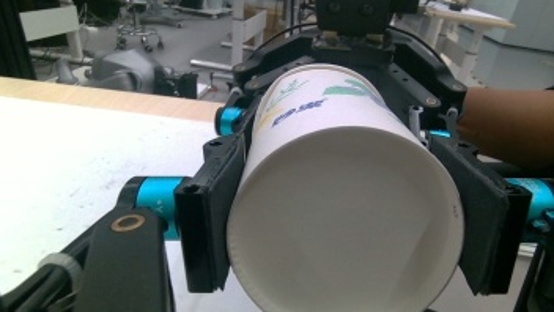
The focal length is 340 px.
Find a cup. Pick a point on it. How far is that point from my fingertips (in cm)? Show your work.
Where the fingertips would meet: at (334, 178), depth ≈ 11.4 cm
Cup: at (345, 224), depth ≈ 7.7 cm
Forward = object depth − fingertip depth = 7.7 − 11.4 = -3.7 cm
Right of the fingertips ≈ -0.1 cm
Down from the fingertips ≈ 0.8 cm
Distance = √(forward² + right² + down²) = √((-3.7)² + (-0.1)² + 0.8²) = 3.8 cm
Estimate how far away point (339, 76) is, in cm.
13.0
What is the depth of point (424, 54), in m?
0.194
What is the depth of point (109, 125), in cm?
42.8
